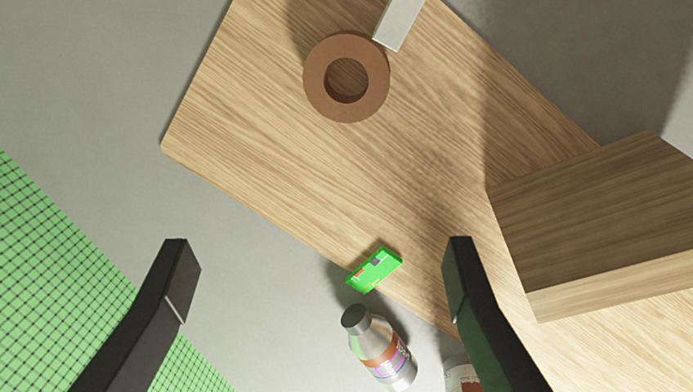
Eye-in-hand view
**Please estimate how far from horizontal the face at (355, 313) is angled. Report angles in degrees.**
Approx. 90 deg

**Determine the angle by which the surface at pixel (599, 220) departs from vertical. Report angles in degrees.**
Approx. 0 deg

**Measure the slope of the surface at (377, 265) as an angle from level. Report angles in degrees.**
Approx. 0 deg

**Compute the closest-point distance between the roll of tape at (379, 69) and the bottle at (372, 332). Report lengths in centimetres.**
Approx. 19.6cm

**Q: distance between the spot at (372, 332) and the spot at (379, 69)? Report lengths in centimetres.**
Approx. 25.2cm

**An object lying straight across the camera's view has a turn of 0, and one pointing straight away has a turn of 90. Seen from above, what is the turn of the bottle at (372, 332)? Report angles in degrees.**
Approx. 58 deg

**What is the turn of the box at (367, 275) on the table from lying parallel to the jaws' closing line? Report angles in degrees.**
Approx. 52 deg

